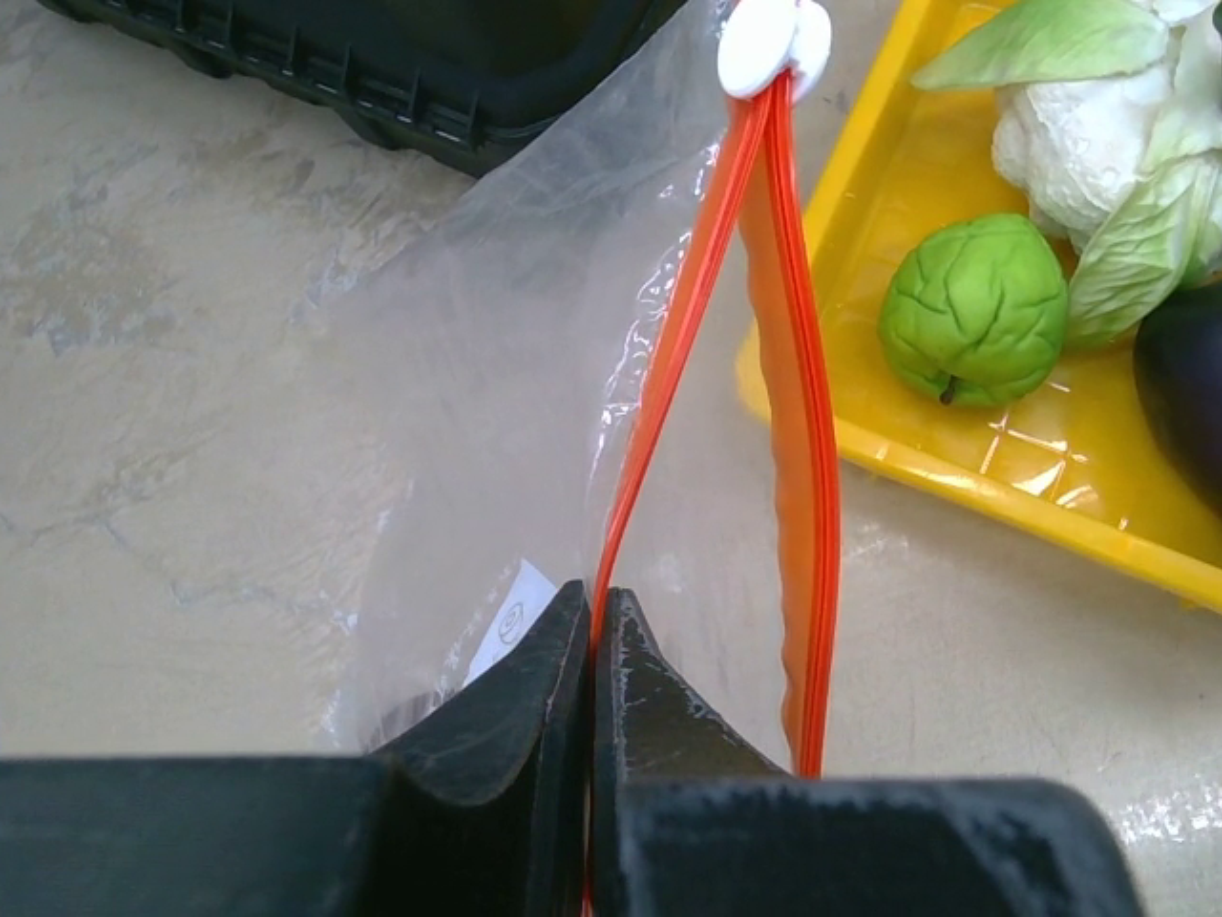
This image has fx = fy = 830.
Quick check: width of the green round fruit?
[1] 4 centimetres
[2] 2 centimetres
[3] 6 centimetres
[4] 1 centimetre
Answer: 3
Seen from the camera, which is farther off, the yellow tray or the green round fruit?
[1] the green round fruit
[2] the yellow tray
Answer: 2
